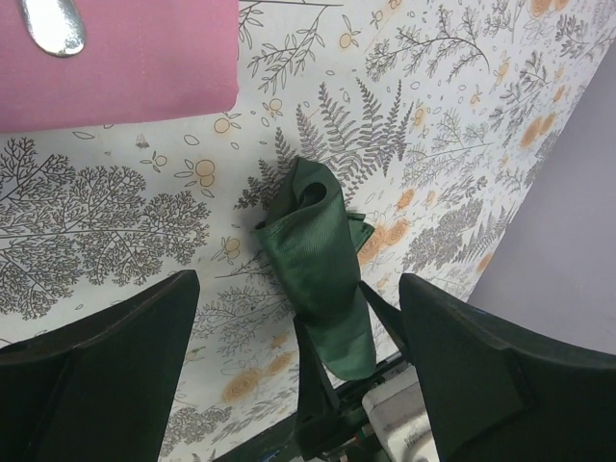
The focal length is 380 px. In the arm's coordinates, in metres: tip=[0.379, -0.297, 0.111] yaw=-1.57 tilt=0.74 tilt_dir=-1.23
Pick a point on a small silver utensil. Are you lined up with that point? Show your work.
Small silver utensil: at (54, 23)
Spot straight below the gripper: (191, 191)
Error right in the image ≈ -0.039 m
Error up in the image ≈ 0.085 m
Image right, in the arm's axes = (cos(yaw), sin(yaw)) = (cos(-1.57), sin(-1.57)) = (0.001, -1.000)
Image up, in the arm's axes = (-sin(yaw), cos(yaw)) = (1.000, 0.001)
Move = error right × image right + error up × image up = -0.039 × (0.001, -1.000) + 0.085 × (1.000, 0.001) = (0.085, 0.039) m
Target = tip + move = (0.379, -0.297) + (0.085, 0.039) = (0.464, -0.258) m
Distance to move = √(0.085² + 0.039²) = 0.094 m
Lined up (within 0.02 m)? 0.094 ≥ 0.02, so no
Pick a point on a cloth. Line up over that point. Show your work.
Cloth: at (157, 60)
Spot straight below the gripper: (191, 191)
Error right in the image ≈ -0.008 m
Error up in the image ≈ 0.069 m
Image right, in the arm's axes = (cos(yaw), sin(yaw)) = (cos(-1.57), sin(-1.57)) = (0.001, -1.000)
Image up, in the arm's axes = (-sin(yaw), cos(yaw)) = (1.000, 0.001)
Move = error right × image right + error up × image up = -0.008 × (0.001, -1.000) + 0.069 × (1.000, 0.001) = (0.069, 0.008) m
Target = tip + move = (0.379, -0.297) + (0.069, 0.008) = (0.448, -0.289) m
Distance to move = √(0.069² + 0.008²) = 0.069 m
Lined up already (within 0.02 m)? 0.069 ≥ 0.02, so no
